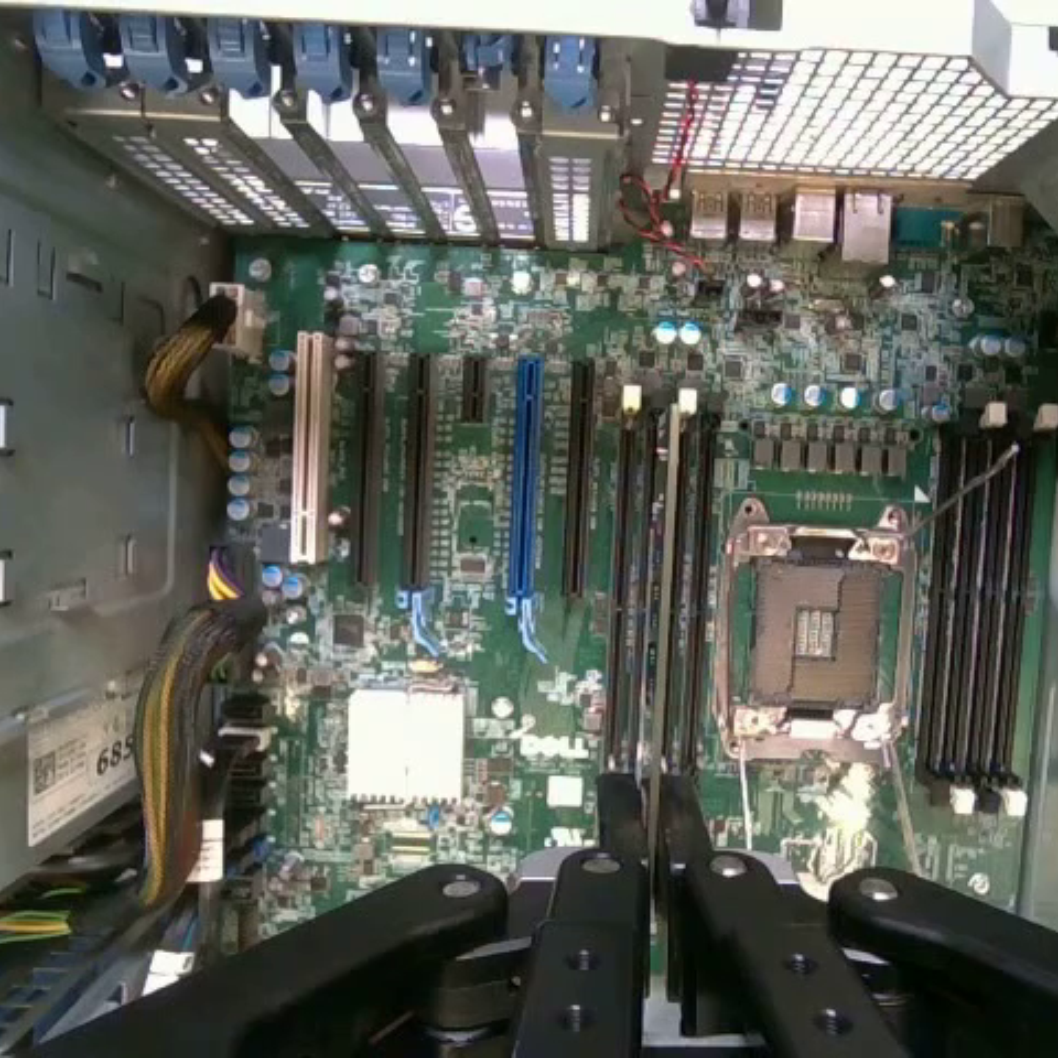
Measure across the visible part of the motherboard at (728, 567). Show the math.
True span ≈ 30.8 cm
Opposite edges: (258, 589), (1048, 553)
Apparent span = √((1048 - 258)² + (589 - 553)²) = 791 px
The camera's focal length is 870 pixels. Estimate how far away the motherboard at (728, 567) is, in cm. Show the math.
Depth = focal length · true span / apparent span = 870 · 30.8 / 791 = 33.9 cm
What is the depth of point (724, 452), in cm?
33.5
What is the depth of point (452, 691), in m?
0.337
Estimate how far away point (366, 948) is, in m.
0.087
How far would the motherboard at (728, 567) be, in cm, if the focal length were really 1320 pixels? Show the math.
Depth = focal length · true span / apparent span = 1320 · 30.8 / 791 = 51.4 cm
